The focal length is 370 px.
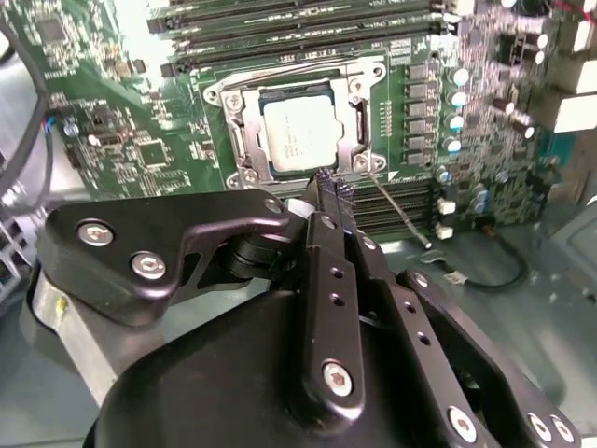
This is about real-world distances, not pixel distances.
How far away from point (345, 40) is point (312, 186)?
9.3 cm

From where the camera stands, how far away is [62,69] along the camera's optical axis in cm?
20.1

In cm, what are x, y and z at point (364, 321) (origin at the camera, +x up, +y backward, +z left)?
(-2.5, -9.2, -1.7)

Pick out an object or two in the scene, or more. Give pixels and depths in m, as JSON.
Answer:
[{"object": "seated cpu", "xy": [298, 132], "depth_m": 0.215}]

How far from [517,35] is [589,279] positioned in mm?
131

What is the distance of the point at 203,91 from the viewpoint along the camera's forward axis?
0.209 metres

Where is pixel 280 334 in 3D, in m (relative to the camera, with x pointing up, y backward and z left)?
(-0.023, -0.075, 0.003)

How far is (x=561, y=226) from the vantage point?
0.217 m

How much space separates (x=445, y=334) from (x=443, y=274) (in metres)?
0.147

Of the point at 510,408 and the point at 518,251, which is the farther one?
the point at 518,251

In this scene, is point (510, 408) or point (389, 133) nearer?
point (510, 408)

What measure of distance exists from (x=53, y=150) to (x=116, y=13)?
0.340ft

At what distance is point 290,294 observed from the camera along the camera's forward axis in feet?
0.287

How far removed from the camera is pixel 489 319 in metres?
0.205

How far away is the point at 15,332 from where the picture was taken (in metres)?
0.244

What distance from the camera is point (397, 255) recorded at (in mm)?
264

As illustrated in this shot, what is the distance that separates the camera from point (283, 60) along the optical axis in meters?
0.200

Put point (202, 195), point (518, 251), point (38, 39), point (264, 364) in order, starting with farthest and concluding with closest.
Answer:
point (518, 251)
point (38, 39)
point (202, 195)
point (264, 364)
